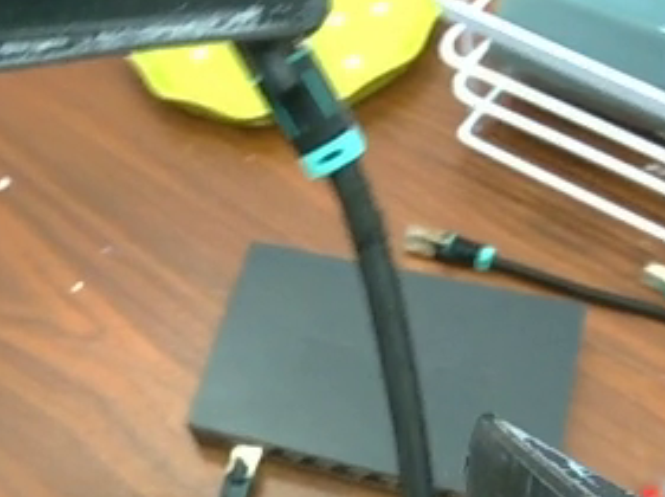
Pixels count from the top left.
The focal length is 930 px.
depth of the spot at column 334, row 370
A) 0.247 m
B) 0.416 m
B

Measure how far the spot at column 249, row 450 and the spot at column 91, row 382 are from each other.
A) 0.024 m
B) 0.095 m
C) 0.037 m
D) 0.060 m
B

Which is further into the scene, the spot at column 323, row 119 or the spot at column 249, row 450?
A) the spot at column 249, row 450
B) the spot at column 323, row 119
A

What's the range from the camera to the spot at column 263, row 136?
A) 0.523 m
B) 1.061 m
A

